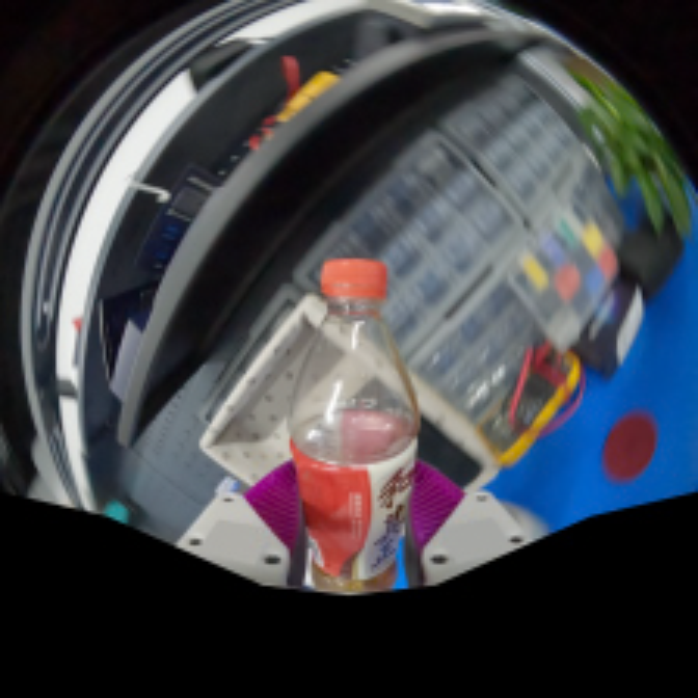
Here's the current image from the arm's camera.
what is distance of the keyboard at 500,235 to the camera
0.305 m
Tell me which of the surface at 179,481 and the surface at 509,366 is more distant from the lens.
The surface at 179,481
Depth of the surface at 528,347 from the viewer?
0.354 m
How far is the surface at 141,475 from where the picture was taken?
0.720 m
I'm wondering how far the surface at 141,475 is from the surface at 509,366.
1.209 m
